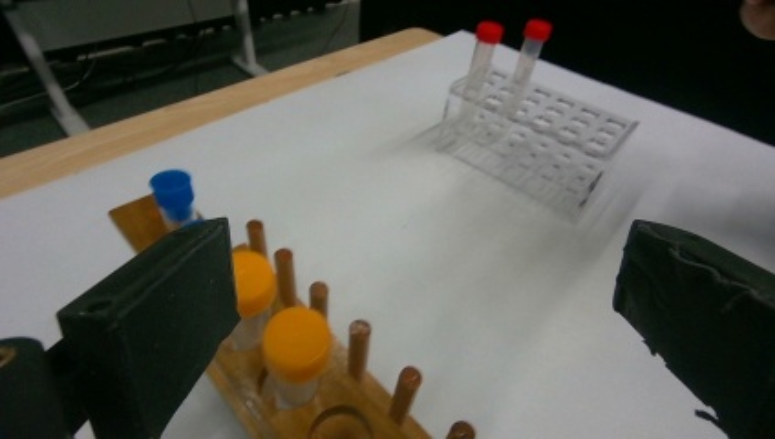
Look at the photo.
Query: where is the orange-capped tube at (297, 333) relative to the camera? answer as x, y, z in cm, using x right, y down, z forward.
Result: (-2.7, 3.4, 12.0)
